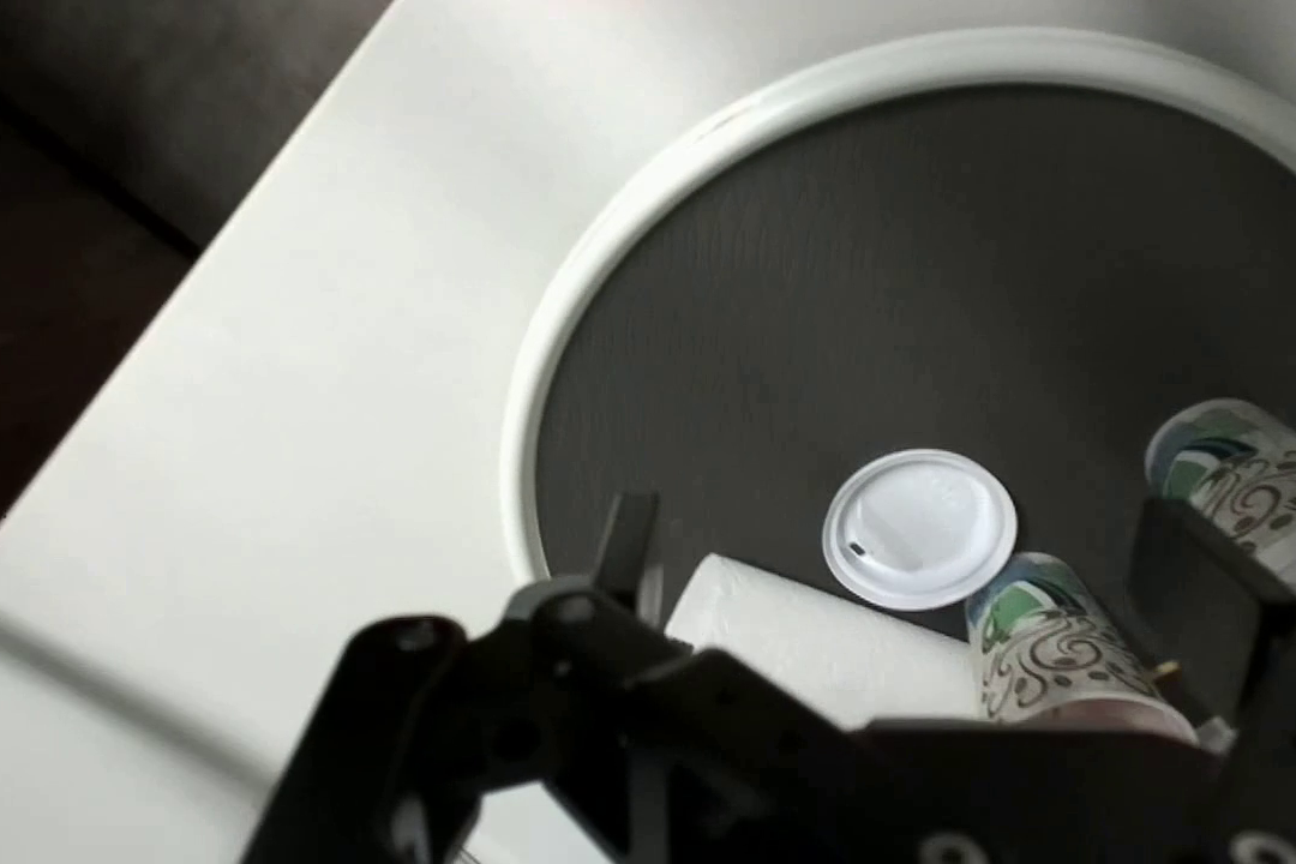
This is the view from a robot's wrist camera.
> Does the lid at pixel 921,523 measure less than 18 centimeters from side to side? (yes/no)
yes
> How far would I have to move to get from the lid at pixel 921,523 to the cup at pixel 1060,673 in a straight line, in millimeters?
100 millimeters
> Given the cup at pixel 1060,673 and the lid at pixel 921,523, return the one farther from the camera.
the lid
